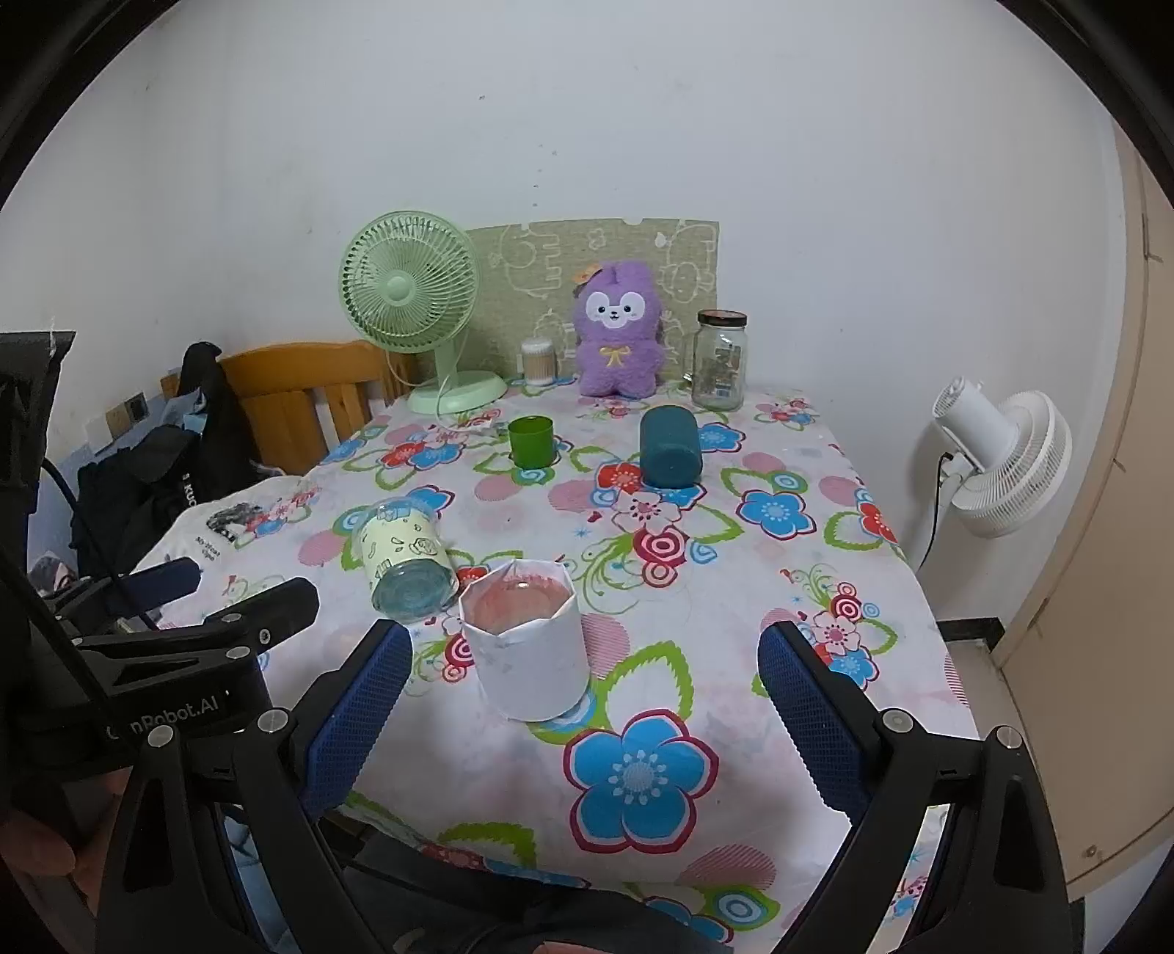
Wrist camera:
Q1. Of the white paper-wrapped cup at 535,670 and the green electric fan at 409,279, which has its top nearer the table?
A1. the white paper-wrapped cup

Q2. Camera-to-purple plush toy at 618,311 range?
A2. 64.4 cm

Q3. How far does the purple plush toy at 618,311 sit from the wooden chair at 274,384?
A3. 80.9 cm

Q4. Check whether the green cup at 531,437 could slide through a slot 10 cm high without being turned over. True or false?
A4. true

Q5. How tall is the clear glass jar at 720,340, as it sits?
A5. 13.8 cm

